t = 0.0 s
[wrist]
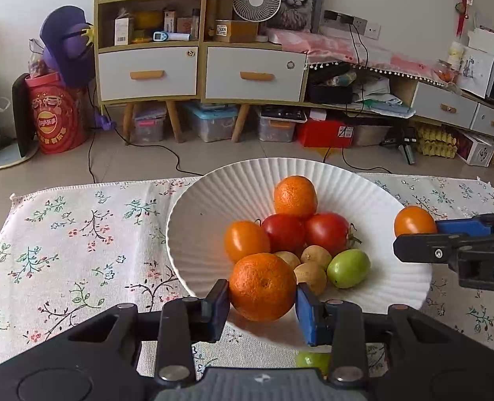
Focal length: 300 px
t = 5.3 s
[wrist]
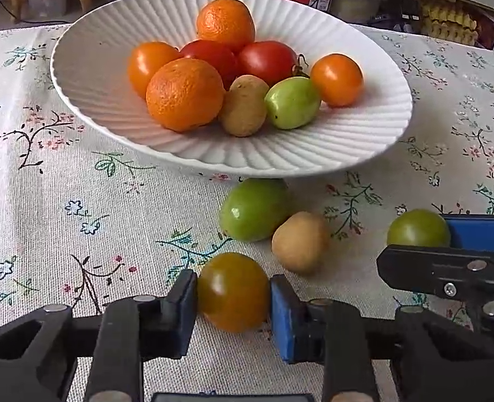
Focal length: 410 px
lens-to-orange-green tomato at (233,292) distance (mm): 136
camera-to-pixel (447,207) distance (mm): 227
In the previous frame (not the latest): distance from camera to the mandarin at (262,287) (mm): 134
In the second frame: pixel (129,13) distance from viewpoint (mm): 253
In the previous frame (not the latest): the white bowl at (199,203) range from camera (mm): 243
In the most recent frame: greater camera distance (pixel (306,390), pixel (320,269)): pixel (320,269)
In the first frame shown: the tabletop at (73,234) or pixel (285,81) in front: tabletop at (73,234)
